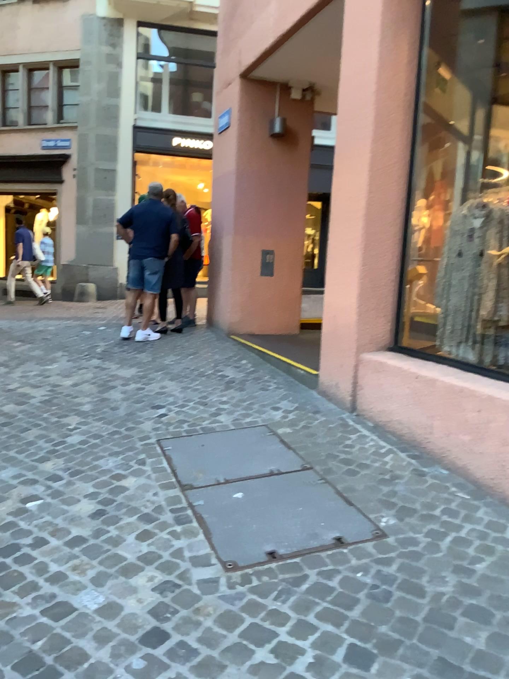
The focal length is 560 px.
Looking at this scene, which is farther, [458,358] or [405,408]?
[458,358]

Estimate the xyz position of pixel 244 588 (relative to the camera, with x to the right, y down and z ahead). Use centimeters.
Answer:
(-3, 90, 197)

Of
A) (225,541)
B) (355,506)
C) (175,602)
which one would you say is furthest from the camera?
(355,506)

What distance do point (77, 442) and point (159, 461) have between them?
1.94 feet

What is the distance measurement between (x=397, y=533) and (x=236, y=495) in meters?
0.76

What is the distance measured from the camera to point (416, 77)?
3604 millimetres

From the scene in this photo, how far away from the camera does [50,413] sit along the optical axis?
12.5 ft

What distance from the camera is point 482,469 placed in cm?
272

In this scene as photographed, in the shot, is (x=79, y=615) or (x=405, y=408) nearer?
(x=79, y=615)

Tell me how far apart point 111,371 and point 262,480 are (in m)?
2.36

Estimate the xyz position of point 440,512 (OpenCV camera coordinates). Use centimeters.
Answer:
(83, 80, 250)

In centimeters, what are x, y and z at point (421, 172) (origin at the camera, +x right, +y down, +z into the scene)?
(112, -106, 374)

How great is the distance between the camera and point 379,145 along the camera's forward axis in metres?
3.72

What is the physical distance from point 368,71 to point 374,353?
1.89m

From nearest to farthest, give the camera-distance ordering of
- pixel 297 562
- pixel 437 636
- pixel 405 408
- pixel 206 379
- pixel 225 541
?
pixel 437 636 → pixel 297 562 → pixel 225 541 → pixel 405 408 → pixel 206 379

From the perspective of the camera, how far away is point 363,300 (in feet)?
12.7

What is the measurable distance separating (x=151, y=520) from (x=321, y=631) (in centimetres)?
96

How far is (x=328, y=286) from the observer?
4.09 metres

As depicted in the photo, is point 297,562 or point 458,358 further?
point 458,358

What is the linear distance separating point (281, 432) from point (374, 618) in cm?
169

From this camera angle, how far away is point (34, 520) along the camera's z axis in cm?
244

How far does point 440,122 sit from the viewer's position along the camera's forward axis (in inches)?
147

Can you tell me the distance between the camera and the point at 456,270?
3.71 meters
